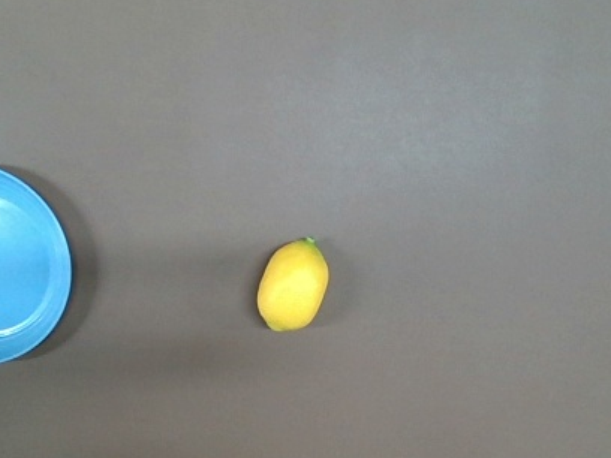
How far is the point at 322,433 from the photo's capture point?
594mm

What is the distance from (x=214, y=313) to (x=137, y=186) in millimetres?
149

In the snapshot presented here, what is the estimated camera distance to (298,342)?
1.932 ft

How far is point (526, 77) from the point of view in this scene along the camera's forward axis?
1.888 feet

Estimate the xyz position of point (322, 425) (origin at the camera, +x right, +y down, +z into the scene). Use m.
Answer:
(0.018, 0.207, 0.594)

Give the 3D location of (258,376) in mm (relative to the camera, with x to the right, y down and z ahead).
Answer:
(-49, 153, 590)

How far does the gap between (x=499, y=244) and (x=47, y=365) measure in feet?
1.575

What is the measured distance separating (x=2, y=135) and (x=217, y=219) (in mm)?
227

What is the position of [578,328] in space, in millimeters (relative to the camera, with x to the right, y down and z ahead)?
(280, 103, 592)

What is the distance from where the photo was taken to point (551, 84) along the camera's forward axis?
576 millimetres

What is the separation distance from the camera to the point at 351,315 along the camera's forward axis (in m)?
0.588

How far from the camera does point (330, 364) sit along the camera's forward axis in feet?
1.938

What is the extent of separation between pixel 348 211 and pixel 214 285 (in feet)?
0.501

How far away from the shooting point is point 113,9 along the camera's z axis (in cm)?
56.6

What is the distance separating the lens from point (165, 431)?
0.591 metres

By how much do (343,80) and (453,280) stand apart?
0.226m

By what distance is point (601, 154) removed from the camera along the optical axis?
58.1 cm

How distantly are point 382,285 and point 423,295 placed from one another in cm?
4.3
